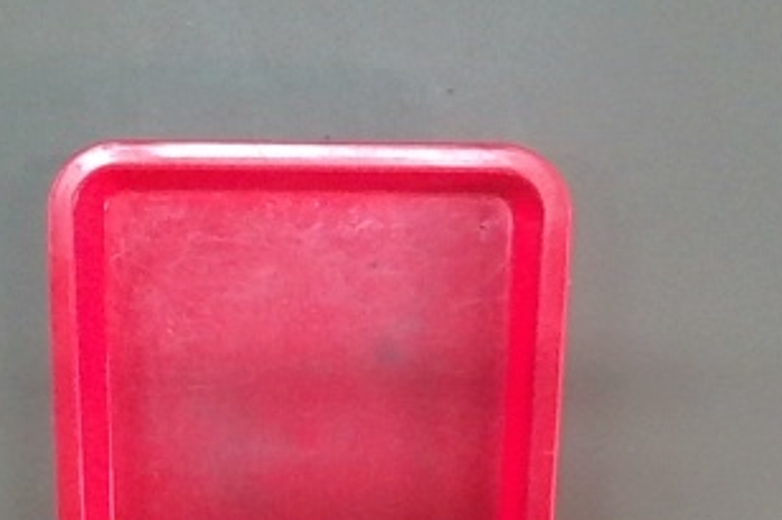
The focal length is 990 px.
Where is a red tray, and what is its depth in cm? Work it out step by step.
Pixel: (311, 331)
Opposite edges: (60, 444), (555, 449)
Apparent size = sqrt((555 - 60)^2 + (449 - 444)^2) = 495 px
Physical size ≈ 26.2 cm
Distance = focal length * physical size / apparent size = 990 * 26.2 / 495 = 52.4 cm
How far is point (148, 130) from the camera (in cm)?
51.9
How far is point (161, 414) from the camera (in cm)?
54.6
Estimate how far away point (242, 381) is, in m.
0.54
